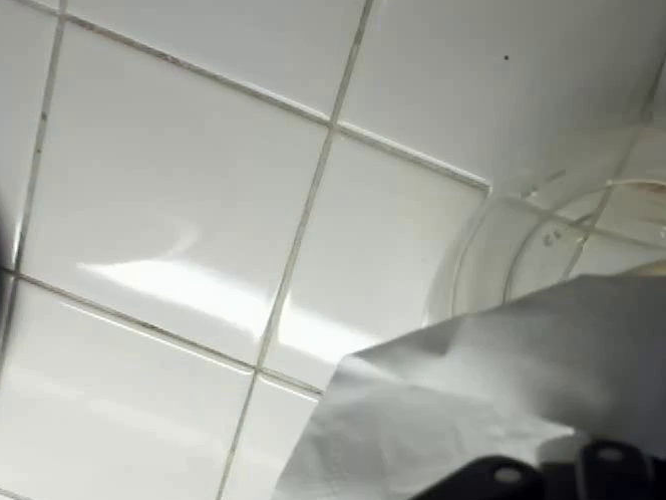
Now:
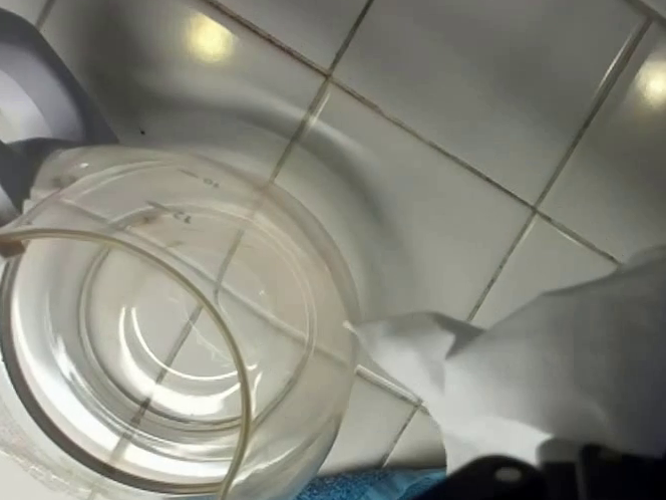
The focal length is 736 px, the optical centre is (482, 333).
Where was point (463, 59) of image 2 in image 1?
out of view
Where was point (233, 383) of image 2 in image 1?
hidden
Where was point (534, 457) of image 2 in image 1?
moved
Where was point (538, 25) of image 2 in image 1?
out of view
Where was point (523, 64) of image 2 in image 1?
out of view
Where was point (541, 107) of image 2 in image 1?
out of view
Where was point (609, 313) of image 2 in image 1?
moved
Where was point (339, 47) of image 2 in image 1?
out of view
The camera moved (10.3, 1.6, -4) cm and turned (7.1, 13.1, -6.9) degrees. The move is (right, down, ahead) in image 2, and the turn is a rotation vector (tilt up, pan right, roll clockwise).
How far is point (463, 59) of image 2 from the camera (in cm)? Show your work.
In image 1: out of view, so can't triangulate
Depth ≈ 33.5 cm
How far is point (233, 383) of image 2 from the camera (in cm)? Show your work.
In image 1: hidden, so can't triangulate
Depth ≈ 35.1 cm
